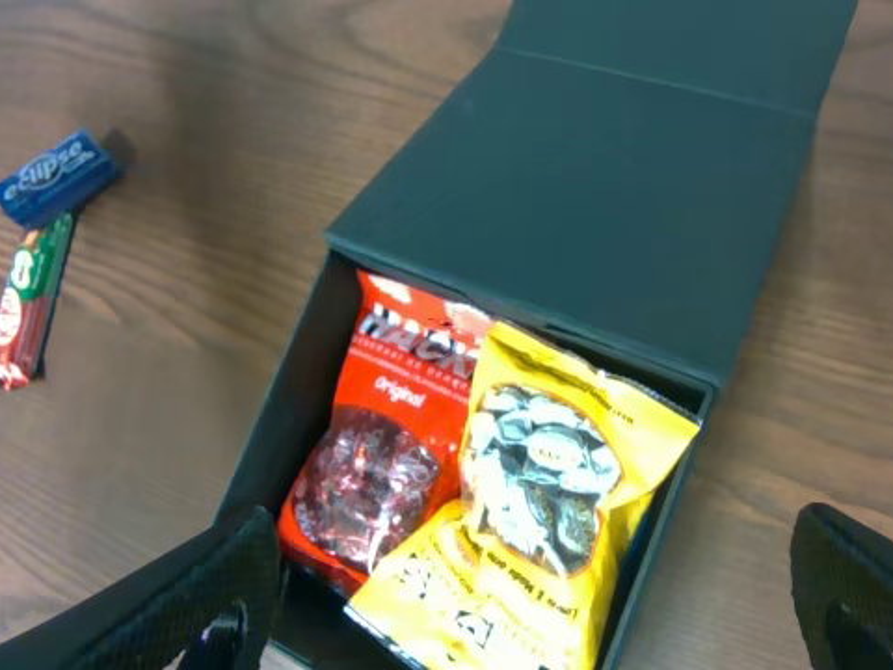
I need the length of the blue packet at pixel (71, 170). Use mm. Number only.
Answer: 77
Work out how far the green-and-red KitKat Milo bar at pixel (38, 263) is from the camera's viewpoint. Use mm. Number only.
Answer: 433
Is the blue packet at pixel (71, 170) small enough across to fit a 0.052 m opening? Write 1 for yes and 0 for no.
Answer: 1
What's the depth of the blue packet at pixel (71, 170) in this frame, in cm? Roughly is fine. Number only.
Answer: 43
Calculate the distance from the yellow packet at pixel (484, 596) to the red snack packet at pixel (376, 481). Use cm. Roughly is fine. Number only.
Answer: 8
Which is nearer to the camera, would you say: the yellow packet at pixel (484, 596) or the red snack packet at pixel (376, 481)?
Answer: yellow packet
